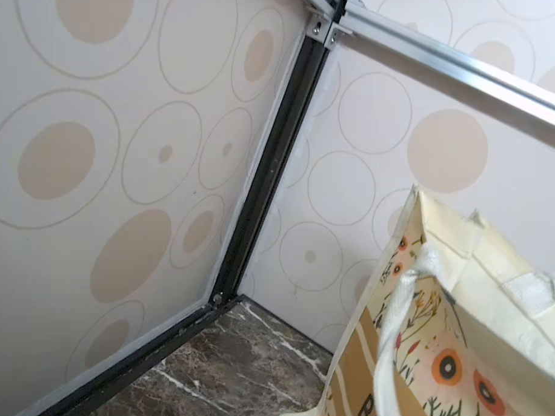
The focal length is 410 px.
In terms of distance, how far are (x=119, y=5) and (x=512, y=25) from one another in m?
0.437

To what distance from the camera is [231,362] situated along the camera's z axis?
0.508 metres

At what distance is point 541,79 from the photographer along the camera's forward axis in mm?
459

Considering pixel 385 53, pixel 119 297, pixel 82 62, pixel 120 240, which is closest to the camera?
pixel 82 62

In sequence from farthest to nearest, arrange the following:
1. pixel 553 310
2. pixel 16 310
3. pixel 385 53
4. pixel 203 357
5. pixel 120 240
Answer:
pixel 385 53, pixel 203 357, pixel 120 240, pixel 16 310, pixel 553 310

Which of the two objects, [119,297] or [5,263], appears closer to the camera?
[5,263]

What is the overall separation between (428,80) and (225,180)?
0.296 meters

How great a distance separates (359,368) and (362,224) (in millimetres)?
249

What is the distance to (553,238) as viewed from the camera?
1.573 feet

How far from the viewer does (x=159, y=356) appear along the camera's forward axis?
1.680 feet

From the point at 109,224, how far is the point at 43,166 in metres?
0.096

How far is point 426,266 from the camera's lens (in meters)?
0.276

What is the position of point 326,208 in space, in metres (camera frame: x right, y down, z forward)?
(0.077, 0.001, 0.606)

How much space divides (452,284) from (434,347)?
0.071 m

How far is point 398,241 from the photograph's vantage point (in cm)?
35.6

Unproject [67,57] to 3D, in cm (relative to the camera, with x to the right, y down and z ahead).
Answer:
(-13.2, -9.0, 28.6)

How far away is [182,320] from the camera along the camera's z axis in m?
0.617

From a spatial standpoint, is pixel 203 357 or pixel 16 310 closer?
pixel 16 310

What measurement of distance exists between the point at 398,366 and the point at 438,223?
116mm

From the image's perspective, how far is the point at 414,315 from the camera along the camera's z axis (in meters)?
0.330

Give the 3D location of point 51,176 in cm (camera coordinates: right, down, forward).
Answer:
(-15.8, -2.1, 31.8)

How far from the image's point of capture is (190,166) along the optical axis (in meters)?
0.465

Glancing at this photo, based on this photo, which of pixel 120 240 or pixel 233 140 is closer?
pixel 120 240
